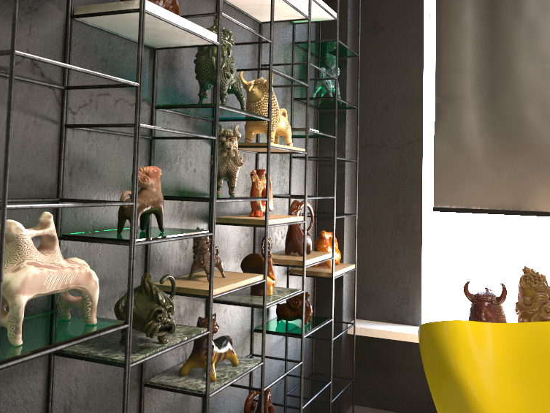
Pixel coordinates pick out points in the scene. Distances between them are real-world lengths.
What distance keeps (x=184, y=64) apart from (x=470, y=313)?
83.1 inches

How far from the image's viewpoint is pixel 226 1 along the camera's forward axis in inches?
113

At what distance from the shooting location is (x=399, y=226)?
4363mm

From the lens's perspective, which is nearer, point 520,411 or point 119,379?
point 119,379

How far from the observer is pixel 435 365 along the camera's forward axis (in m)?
2.92

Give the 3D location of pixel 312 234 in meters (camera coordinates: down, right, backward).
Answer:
(0.17, 0.23, -4.18)

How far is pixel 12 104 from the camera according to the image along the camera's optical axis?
4.42 feet

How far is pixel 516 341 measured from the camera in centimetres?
296

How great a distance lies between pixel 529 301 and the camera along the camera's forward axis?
3464mm

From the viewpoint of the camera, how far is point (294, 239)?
134 inches

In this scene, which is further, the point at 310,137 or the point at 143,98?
the point at 310,137

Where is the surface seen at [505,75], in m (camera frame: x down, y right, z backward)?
(-0.82, 1.45, -4.08)

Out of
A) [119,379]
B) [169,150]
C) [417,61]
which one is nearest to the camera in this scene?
[119,379]

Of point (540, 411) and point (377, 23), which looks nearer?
point (540, 411)

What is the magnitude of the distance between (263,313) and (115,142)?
101 cm

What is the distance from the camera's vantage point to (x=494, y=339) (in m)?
2.95

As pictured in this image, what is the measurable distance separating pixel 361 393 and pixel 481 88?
7.05 ft

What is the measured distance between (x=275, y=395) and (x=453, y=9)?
265 centimetres

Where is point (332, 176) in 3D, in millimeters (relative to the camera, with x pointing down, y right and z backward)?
(-196, 372, -4213)

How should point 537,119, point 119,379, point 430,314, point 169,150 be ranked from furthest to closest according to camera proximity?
point 430,314 → point 537,119 → point 169,150 → point 119,379

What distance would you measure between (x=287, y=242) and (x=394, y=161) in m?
1.29

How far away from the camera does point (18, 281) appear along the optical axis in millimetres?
1504

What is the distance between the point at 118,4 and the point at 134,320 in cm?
94
